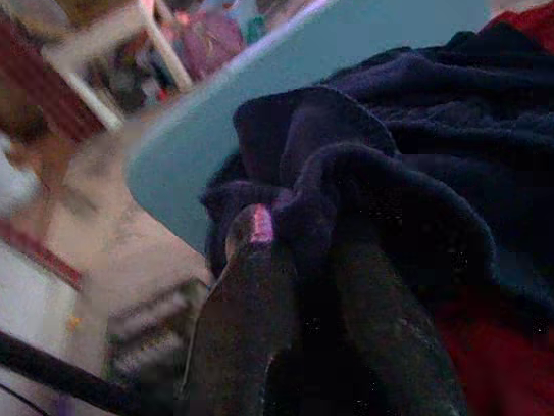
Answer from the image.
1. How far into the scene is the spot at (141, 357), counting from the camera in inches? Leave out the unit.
31.8
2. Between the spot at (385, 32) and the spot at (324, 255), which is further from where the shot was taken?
spot at (385, 32)
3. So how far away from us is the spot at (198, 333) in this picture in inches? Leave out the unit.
2.4
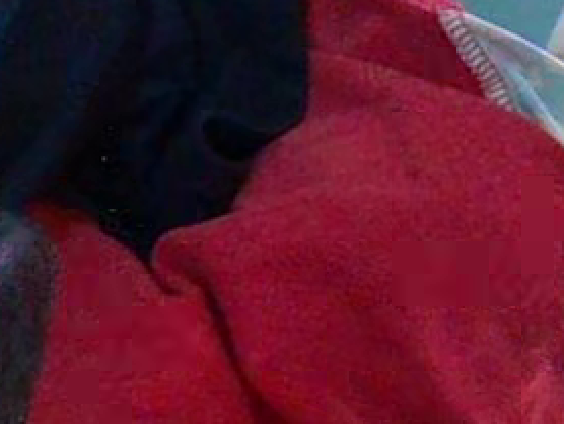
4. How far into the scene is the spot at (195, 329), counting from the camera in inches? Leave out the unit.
6.7
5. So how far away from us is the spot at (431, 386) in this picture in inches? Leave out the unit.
6.2
